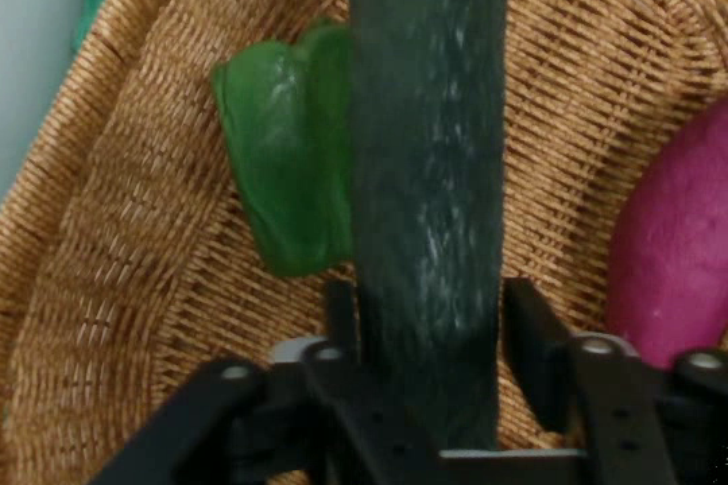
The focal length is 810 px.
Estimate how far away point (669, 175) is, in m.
0.262
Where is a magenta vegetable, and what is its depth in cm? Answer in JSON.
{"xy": [669, 255], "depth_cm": 25.6}
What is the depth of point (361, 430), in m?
0.116
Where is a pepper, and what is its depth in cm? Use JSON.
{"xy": [285, 166], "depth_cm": 28.0}
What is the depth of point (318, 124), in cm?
28.2
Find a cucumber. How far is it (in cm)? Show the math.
Location: (432, 166)
Edges: (354, 174), (502, 179)
Size in pixels = sqrt((502 - 354)**2 + (179 - 174)**2) = 148 px
True size ~ 3.1 cm
Depth = focal length * true size / size in pixels = 810 * 3.1 / 148 = 17.0 cm
